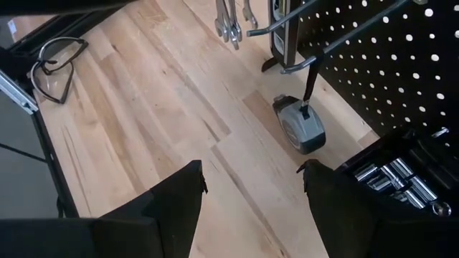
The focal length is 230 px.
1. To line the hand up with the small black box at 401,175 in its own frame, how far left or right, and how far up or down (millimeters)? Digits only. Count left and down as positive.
[-166, 76]
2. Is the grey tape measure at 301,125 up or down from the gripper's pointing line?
down
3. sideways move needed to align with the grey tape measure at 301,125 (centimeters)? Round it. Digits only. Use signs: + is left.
-6
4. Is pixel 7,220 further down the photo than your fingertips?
yes
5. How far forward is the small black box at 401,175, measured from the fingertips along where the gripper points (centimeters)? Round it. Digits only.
11
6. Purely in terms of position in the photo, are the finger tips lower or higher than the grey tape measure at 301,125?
lower
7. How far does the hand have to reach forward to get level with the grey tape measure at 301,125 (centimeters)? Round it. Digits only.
12
